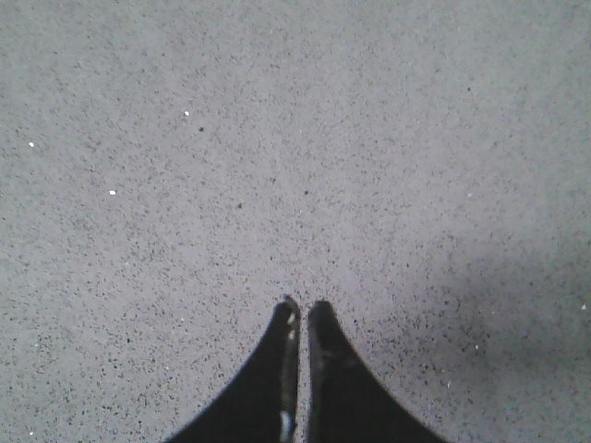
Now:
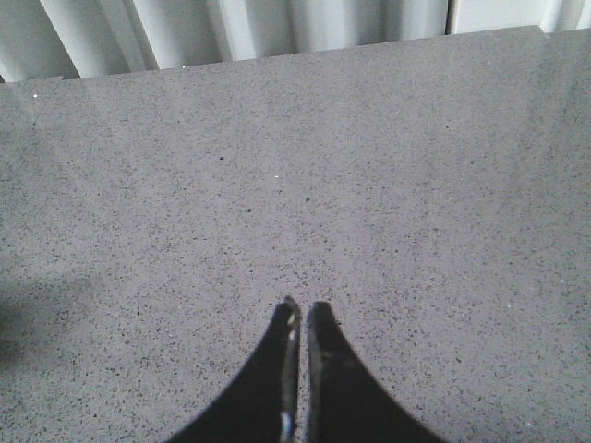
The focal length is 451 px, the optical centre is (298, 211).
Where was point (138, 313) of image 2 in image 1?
[129, 340]
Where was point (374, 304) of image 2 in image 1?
[383, 333]
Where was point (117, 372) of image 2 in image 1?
[115, 411]
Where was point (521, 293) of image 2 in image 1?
[539, 321]
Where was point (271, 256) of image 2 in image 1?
[269, 269]
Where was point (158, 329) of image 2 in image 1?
[152, 361]
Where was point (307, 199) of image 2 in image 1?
[306, 192]
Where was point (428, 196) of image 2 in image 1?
[444, 190]
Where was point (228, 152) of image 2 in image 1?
[208, 120]
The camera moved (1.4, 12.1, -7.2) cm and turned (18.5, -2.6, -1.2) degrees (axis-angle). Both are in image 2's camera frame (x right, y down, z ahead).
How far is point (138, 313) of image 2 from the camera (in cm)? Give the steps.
Match in image 1: (129, 340)
Lens distortion: small
Without the rotation = (129, 340) rotated by (-18.5, 2.6, 1.2) degrees = (122, 512)
Disparity in y = 512 - 313 = 199 px
Pixels from centre = 512 - 211 = 301 px
Depth = (focal length * move down - pixels from centre * move ahead) / disparity = (451 * 12.1 - 301 * (-7.2)) / 199 = (5457.1 - (-2167.2)) / 199 = 7624.3 / 199 = 38.3 cm
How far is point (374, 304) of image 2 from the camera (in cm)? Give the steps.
Match in image 1: (383, 333)
Lens distortion: small
Without the rotation = (383, 333) rotated by (-18.5, 2.6, 1.2) degrees = (415, 516)
Disparity in y = 516 - 304 = 212 px
Pixels from centre = 516 - 211 = 305 px
Depth = (focal length * move down - pixels from centre * move ahead) / disparity = (451 * 12.1 - 305 * (-7.2)) / 212 = (5457.1 - (-2196)) / 212 = 7653.1 / 212 = 36.1 cm
